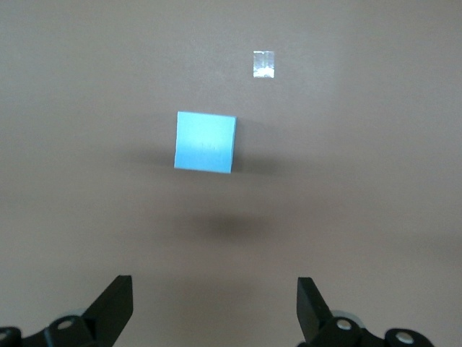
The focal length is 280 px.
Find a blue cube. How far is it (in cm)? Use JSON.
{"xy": [205, 142], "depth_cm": 29.9}
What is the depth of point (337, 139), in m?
0.35
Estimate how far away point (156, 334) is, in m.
0.42
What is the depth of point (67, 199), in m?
0.37
